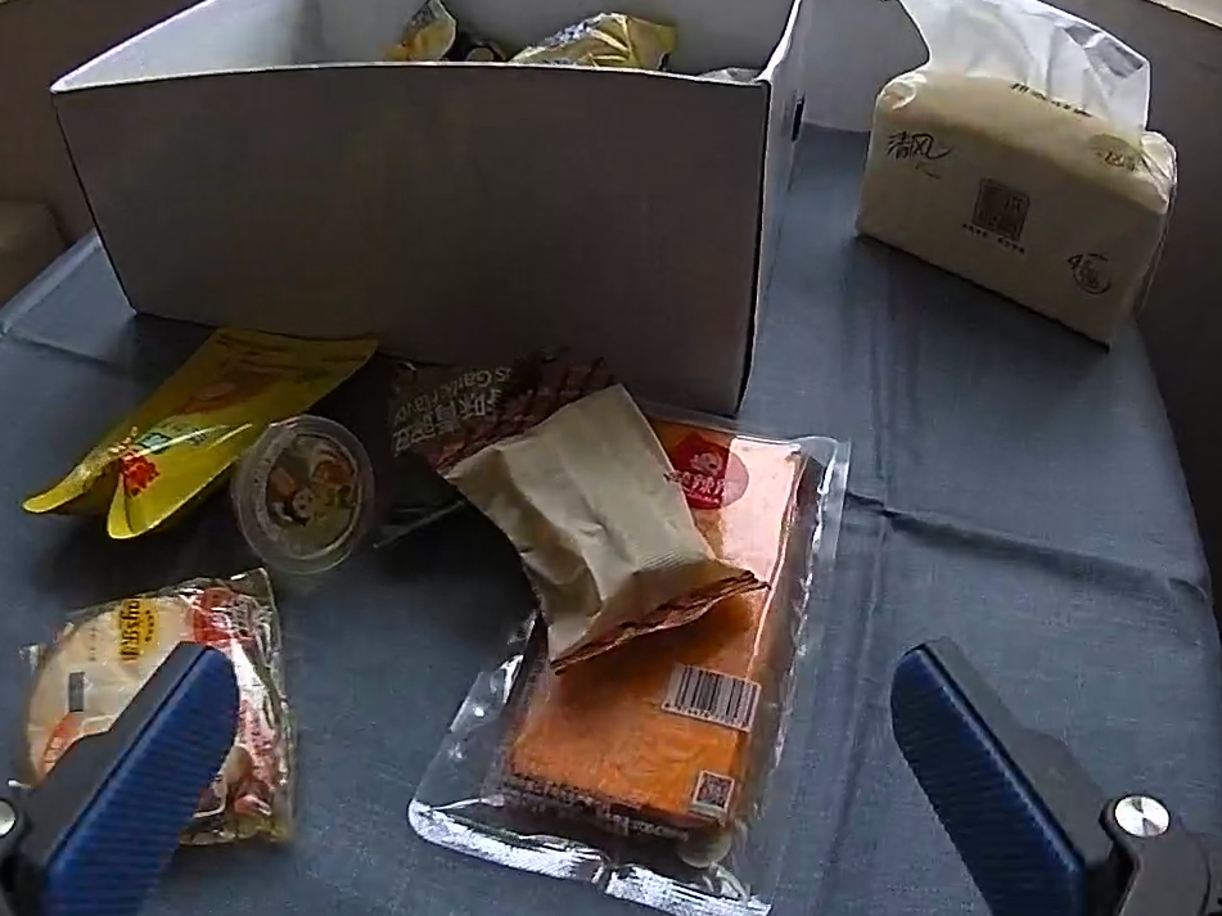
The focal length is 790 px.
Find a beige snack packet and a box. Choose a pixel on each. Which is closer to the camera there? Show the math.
Beige snack packet: pixel (587, 500), depth ~ 20.0 cm
Box: pixel (266, 175), depth ~ 26.1 cm
Comparison: 20.0 < 26.1
Closer to the camera: beige snack packet
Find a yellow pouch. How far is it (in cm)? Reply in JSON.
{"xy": [181, 442], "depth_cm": 23.8}
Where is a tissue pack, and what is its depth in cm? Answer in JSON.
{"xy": [1037, 198], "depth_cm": 27.0}
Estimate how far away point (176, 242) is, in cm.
30.1
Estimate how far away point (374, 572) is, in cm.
23.2
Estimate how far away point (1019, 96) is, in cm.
27.5
